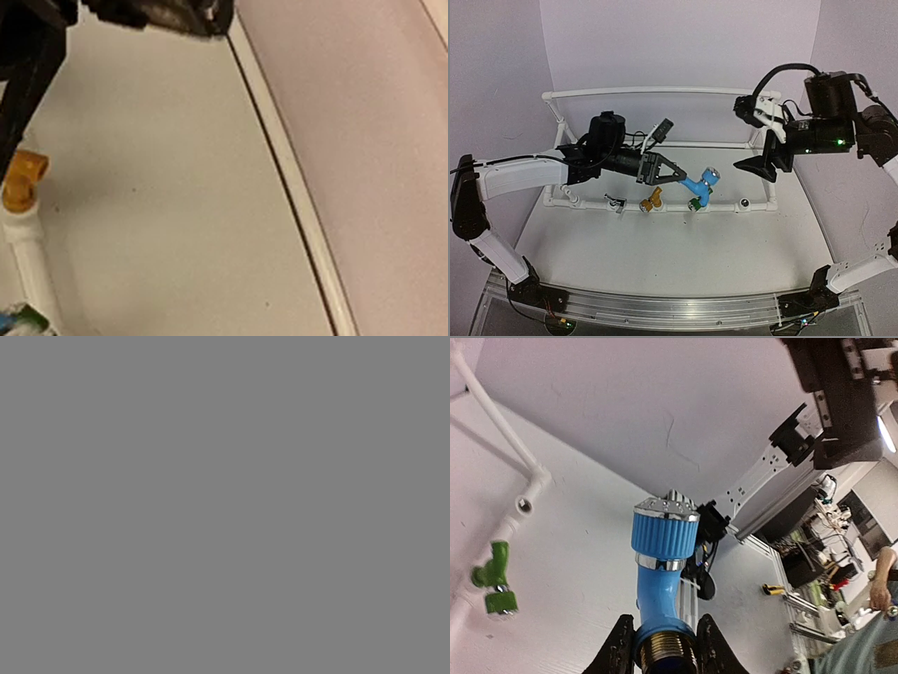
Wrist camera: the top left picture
From the camera, how far is the spot at pixel (267, 45)?

33.9 inches

Determine whether the spot at pixel (316, 203) or the spot at pixel (114, 273) is closer to the camera.

the spot at pixel (114, 273)

Tell me how far into the scene the spot at pixel (381, 7) sits, measured from the camera.

28.4 inches

Find the distance between the spot at pixel (213, 88) and the camera.

30.7 inches

What's the distance from my viewpoint to the spot at pixel (20, 213)?

18.5 inches

Find the distance between the spot at pixel (384, 62) and the camera.

28.5 inches

